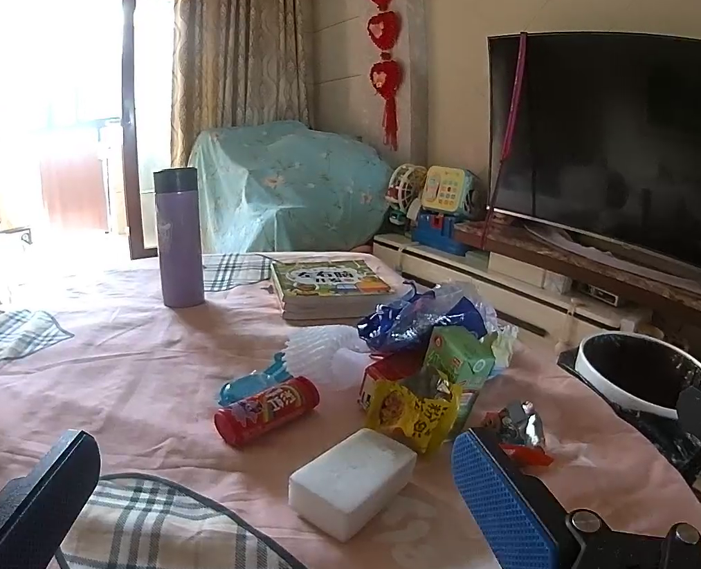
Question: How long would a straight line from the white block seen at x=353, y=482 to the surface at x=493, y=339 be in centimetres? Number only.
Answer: 22

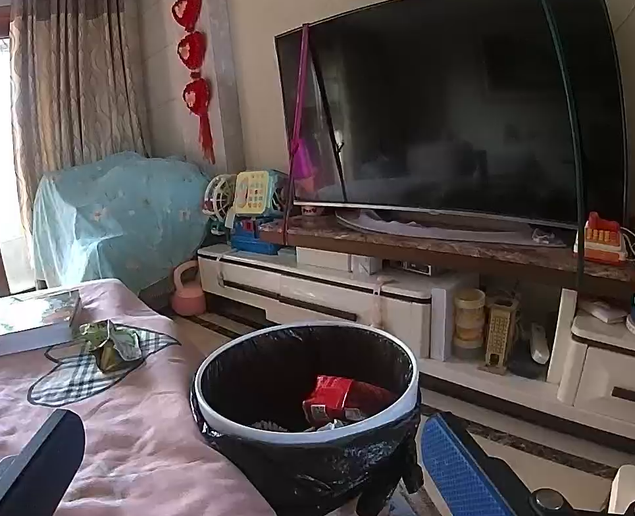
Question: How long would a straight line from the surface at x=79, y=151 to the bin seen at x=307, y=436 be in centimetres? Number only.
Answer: 266

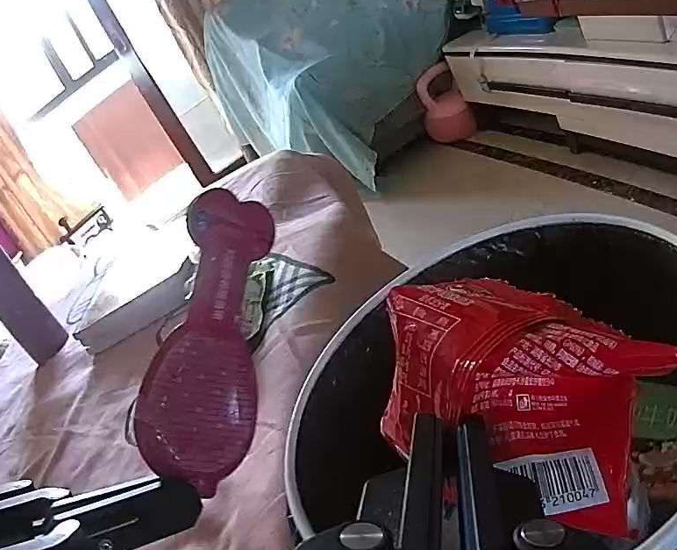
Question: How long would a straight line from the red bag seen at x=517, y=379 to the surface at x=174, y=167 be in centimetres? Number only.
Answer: 378

